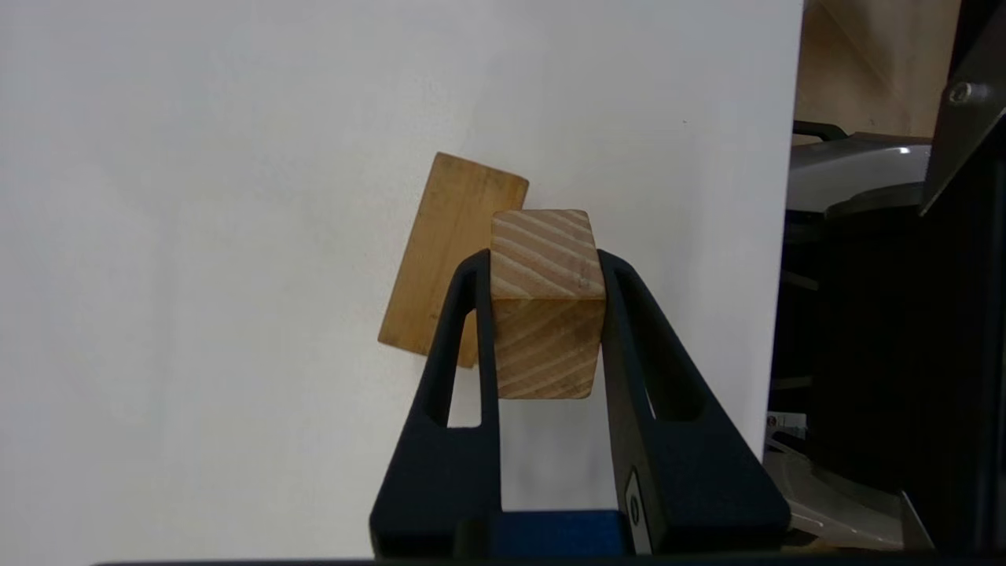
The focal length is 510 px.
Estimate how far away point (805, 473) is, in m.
0.32
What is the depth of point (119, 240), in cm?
18.3
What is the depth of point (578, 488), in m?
0.19
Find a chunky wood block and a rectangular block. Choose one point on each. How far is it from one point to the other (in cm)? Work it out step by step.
Chunky wood block: at (546, 280), depth ≈ 11.7 cm
Rectangular block: at (473, 189), depth ≈ 15.7 cm
Offset across the image ≈ 3.5 cm
Depth offset = 15.7 - 11.7 = 4.0 cm
Distance = √(offset across the image² + depth offset²) = √(3.5² + 4.0²) = 5.3 cm
